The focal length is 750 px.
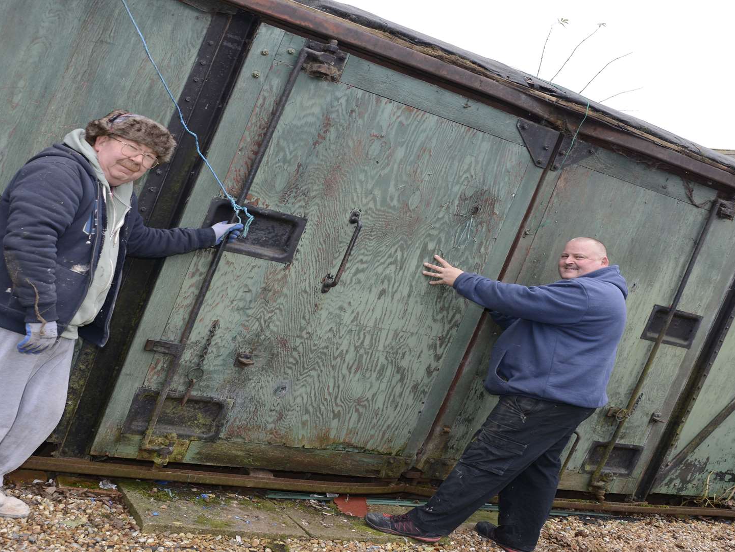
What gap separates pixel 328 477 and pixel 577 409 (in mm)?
1584

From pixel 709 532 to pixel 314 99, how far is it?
4.73 metres

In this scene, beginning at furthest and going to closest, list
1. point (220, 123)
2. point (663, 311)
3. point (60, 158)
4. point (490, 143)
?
1. point (663, 311)
2. point (490, 143)
3. point (220, 123)
4. point (60, 158)

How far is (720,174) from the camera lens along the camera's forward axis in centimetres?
499

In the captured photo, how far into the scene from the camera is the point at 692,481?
6163 mm

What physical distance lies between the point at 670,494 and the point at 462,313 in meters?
2.95

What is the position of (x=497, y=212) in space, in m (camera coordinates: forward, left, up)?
(4.38, -0.75, 0.37)

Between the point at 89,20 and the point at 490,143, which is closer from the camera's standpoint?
the point at 89,20

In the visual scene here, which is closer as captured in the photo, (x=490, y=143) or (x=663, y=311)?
(x=490, y=143)

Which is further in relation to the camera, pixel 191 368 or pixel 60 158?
pixel 191 368

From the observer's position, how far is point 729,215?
17.1ft

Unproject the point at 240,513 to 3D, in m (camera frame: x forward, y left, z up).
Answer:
(3.96, 0.67, -1.26)

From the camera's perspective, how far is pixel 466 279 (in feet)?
13.7

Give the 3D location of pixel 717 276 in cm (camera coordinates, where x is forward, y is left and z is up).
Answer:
(545, -248, 0)

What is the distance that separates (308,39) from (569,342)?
2.12 meters

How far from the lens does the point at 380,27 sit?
386 centimetres

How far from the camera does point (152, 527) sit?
3493mm

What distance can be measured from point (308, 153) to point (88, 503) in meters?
2.03

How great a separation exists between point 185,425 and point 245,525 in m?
0.62

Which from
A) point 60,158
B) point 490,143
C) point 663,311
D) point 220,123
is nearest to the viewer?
point 60,158

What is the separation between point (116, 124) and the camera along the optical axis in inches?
118

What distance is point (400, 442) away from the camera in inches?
184

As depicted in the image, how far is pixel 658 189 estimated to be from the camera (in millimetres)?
4937
